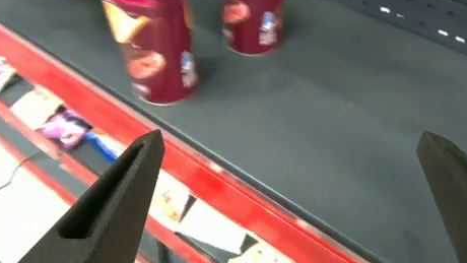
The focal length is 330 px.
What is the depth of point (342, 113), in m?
0.328
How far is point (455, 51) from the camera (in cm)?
40.0
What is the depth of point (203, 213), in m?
0.684
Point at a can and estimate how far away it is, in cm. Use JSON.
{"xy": [146, 6], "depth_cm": 23.6}
